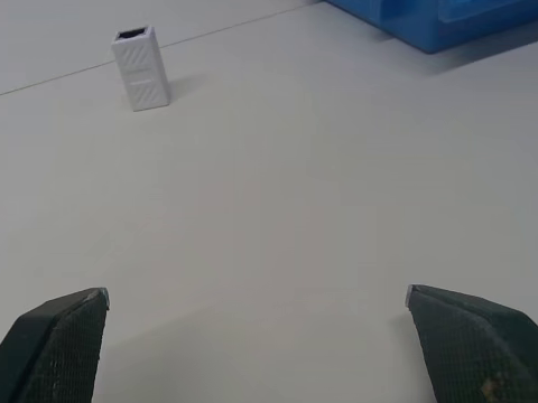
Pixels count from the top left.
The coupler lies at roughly 8.4in from the camera.
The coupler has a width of 0.9in.
